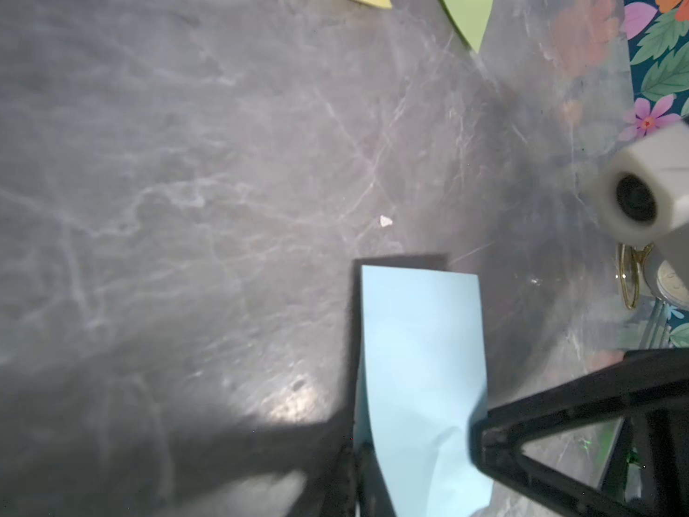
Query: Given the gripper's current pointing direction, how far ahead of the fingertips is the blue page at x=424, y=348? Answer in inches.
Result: 0.9 in.
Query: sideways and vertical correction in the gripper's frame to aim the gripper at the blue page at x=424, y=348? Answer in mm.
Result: Right 21 mm, up 20 mm.
